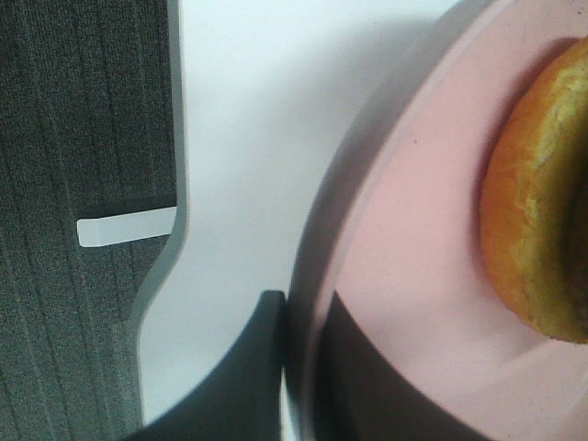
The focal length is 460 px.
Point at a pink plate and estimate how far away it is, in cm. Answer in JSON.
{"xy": [405, 239], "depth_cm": 13.0}
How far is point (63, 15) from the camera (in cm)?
80.3
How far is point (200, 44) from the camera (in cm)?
17.3
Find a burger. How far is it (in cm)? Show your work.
Position in the image: (538, 230)
Edge pixels: (533, 83), (533, 328)
Apparent size = 328 - 83 = 245 px
Physical size ≈ 7.2 cm
Depth = focal length * physical size / apparent size = 460 * 7.2 / 245 = 13.5 cm
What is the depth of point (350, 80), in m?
0.204
